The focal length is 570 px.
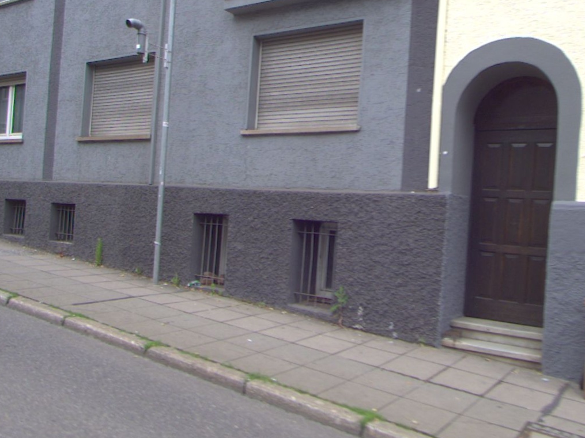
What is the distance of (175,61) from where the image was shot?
347 inches

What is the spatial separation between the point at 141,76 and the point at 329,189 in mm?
4268

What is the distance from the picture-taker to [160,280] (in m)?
8.64

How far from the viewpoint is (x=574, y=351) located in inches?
201

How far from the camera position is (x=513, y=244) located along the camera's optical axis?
6145 millimetres

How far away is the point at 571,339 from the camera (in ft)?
16.9

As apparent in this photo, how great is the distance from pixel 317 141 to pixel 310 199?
72cm

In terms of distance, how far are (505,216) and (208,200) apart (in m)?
4.06

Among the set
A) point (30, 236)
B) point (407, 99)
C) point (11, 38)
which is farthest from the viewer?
point (11, 38)

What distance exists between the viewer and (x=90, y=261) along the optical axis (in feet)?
32.0

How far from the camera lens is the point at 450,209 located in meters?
5.94

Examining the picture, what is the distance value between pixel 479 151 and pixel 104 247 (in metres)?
6.19

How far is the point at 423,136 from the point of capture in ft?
20.5

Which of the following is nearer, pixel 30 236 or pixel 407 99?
pixel 407 99

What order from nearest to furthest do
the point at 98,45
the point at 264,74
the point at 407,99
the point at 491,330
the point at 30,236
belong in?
the point at 491,330 → the point at 407,99 → the point at 264,74 → the point at 98,45 → the point at 30,236

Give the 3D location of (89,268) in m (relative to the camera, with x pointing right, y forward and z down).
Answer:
(-3.20, 9.46, 0.76)

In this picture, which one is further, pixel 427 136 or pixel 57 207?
pixel 57 207

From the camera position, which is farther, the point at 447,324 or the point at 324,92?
the point at 324,92

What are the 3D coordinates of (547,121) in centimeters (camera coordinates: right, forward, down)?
(278, 592, -102)

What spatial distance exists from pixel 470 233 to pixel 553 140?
137cm

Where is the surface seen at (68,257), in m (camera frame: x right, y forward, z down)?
(-3.74, 10.12, 0.63)

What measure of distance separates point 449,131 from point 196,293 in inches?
162

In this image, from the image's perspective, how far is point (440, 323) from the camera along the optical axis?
19.5 feet
